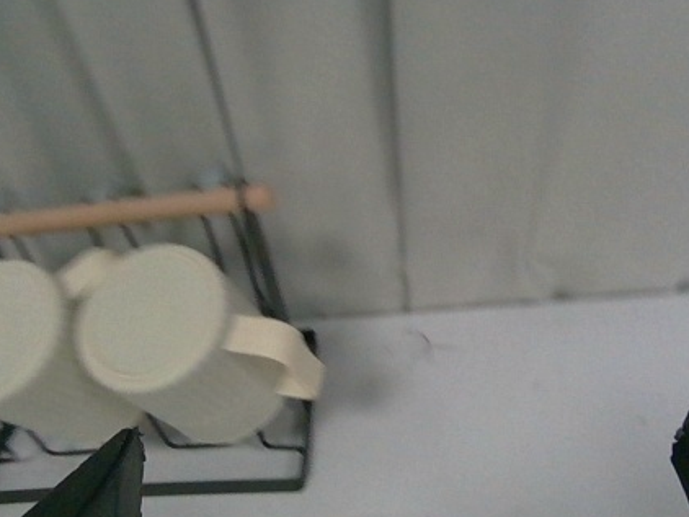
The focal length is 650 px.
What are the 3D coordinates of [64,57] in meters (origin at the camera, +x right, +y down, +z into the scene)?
(-0.155, -0.111, 0.360)

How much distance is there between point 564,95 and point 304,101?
0.470ft

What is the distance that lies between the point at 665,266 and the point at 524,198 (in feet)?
0.428

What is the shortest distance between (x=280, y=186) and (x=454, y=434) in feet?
0.643

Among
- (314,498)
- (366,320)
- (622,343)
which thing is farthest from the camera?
(366,320)

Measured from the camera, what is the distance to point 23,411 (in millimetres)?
312

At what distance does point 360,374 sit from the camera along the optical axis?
47.4 cm

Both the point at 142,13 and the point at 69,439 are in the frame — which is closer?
the point at 142,13

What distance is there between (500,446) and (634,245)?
165mm

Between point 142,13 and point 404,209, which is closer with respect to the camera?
point 142,13

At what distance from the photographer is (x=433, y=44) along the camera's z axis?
1.119 ft

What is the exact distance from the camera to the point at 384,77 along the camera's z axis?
36.5cm

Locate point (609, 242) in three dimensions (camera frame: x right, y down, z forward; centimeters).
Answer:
(18.0, -1.1, 44.5)

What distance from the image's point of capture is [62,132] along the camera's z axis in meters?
0.388

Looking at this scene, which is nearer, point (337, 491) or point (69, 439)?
point (69, 439)

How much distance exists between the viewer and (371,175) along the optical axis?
1.349ft

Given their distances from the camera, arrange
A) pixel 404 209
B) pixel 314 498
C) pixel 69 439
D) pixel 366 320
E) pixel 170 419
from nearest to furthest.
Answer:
pixel 170 419
pixel 69 439
pixel 314 498
pixel 404 209
pixel 366 320

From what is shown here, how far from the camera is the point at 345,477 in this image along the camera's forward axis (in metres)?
0.405

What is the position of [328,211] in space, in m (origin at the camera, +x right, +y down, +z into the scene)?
(-0.010, -0.031, 0.433)

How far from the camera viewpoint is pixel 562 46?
34.3 centimetres

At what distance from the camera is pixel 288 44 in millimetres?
347

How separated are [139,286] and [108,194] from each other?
11.9 centimetres

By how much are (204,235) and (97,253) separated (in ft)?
0.215
